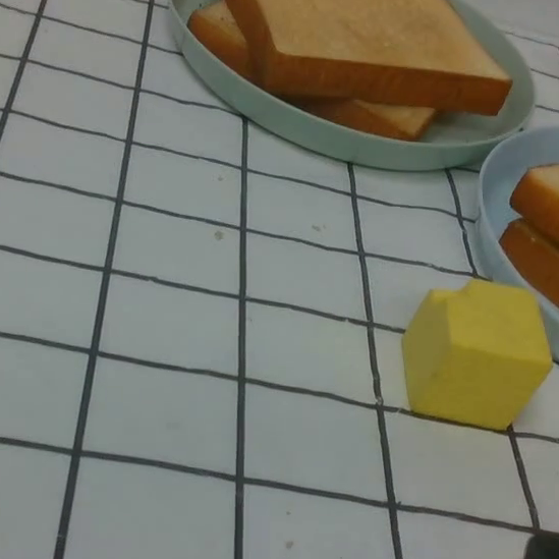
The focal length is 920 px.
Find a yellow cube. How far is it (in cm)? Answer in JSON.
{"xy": [477, 351], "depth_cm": 28.3}
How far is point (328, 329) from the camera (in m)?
0.322
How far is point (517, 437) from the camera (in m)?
0.309
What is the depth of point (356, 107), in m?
0.395
